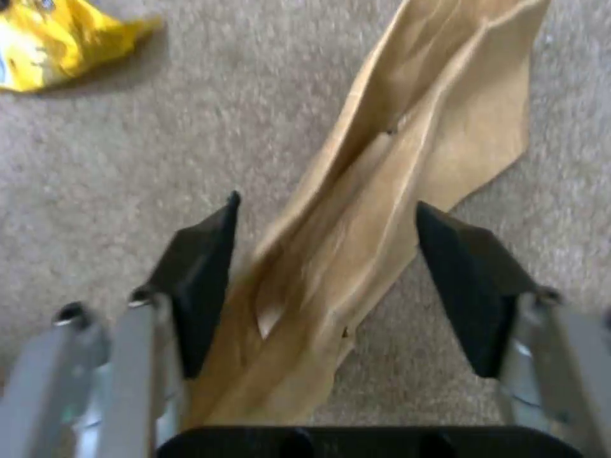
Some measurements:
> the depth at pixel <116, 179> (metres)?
About 0.216 m
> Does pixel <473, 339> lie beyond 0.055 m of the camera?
Yes
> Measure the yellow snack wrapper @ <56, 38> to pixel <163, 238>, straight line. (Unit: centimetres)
About 13.1 cm
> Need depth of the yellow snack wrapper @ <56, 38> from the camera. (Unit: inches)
About 8.3 in
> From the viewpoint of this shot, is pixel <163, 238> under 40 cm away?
Yes
